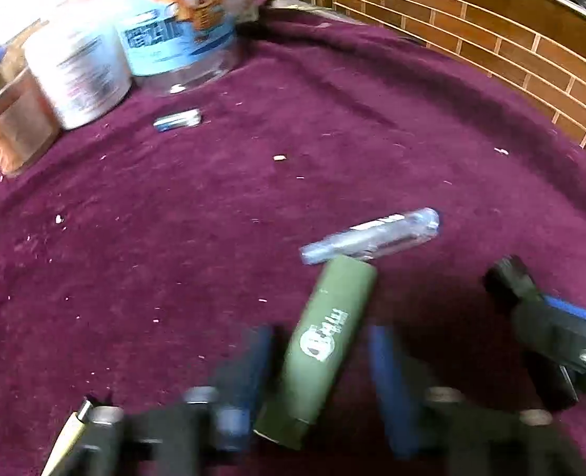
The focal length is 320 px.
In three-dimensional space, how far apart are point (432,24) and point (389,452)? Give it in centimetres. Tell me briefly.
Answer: 92.1 centimeters
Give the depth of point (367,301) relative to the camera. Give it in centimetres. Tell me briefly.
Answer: 13.4 centimeters, roughly.
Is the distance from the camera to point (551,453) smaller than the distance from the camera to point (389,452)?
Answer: yes
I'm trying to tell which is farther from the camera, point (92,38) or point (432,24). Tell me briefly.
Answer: Farther: point (432,24)
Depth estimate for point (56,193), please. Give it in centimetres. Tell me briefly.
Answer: 19.6 centimeters.
